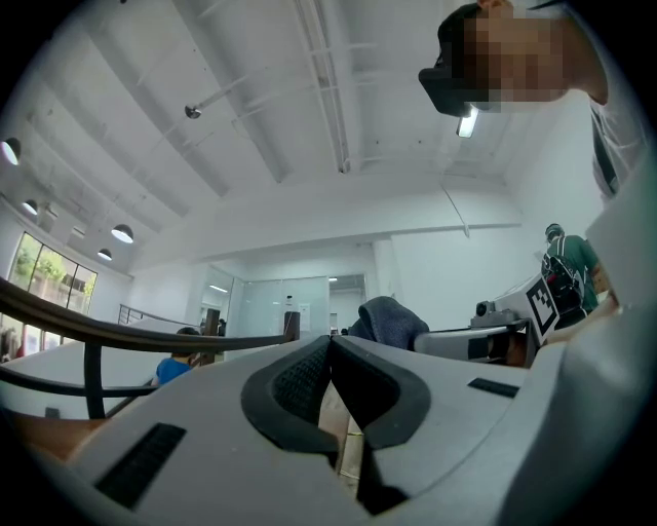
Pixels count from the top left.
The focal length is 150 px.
[request] Which has more distance from the camera: pixel <355, 290> or pixel <242, 253>?
[reply] Probably pixel <355, 290>.
[request] depth from camera for the white ceiling at pixel <309, 124>
[reply] Close to 7 feet.
[request] How far off is pixel <334, 306> from whoever took this picture?
[reply] It's 17 feet away.
